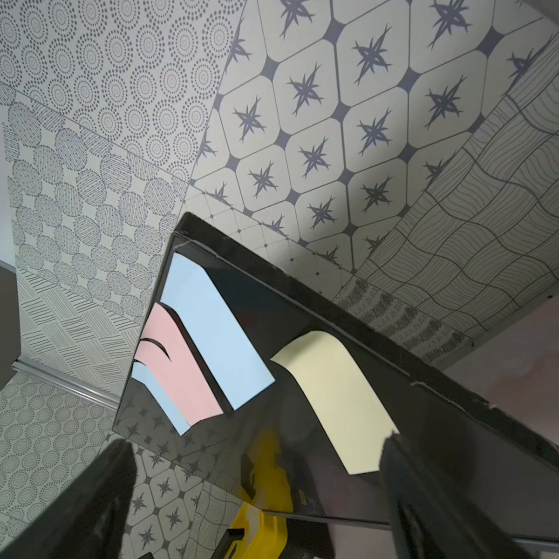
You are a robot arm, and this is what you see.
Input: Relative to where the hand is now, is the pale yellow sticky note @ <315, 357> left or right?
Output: The answer is right.
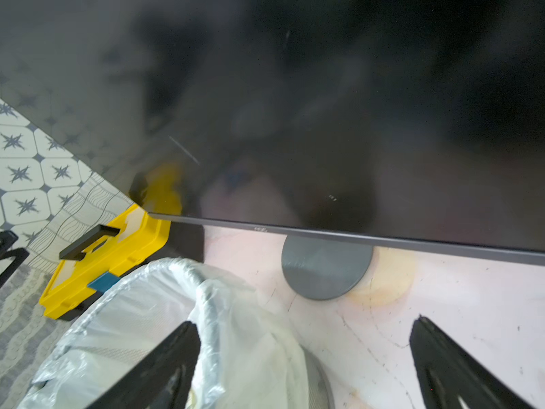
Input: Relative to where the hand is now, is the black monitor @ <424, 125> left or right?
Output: The answer is right.
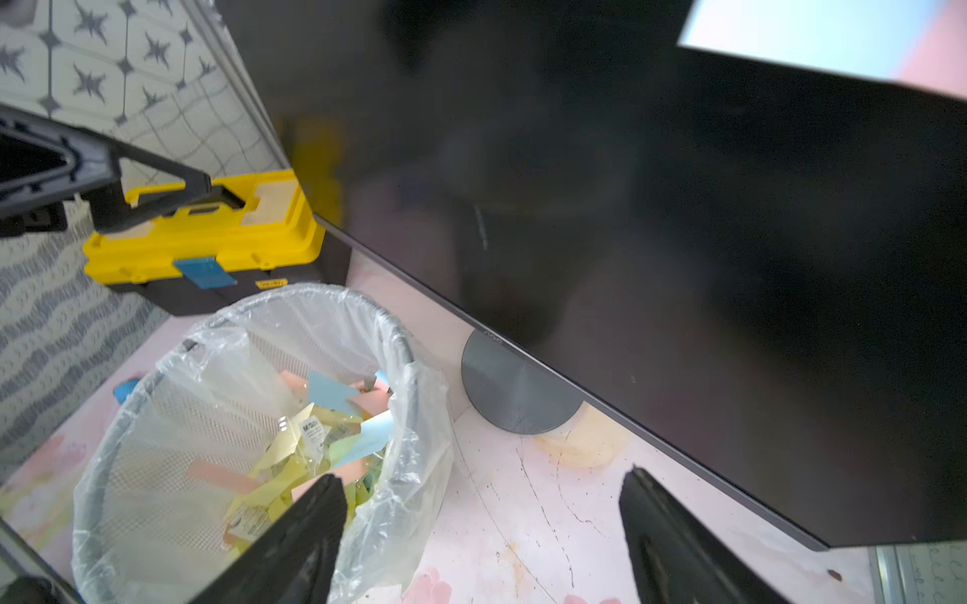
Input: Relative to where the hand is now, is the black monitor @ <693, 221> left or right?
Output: The answer is right.
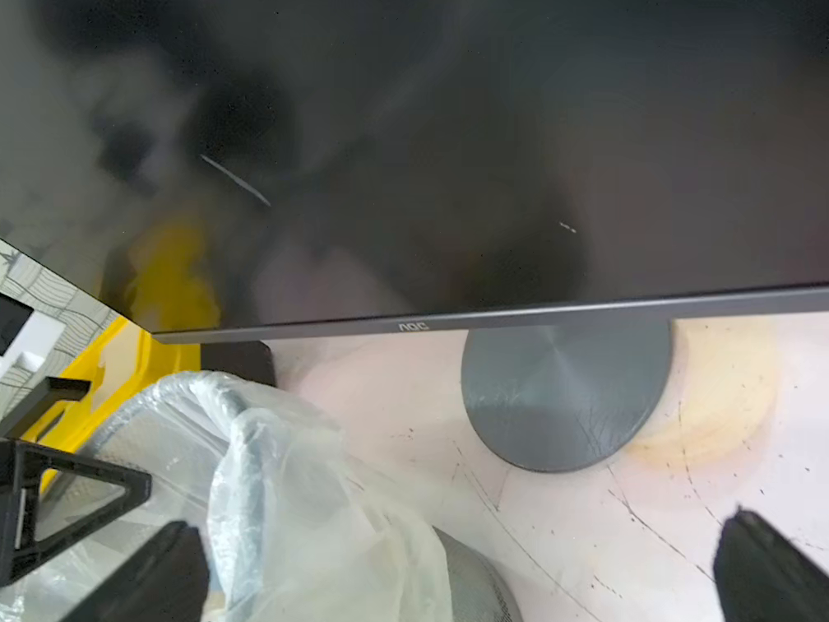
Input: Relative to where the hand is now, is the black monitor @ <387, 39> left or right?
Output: The answer is left.
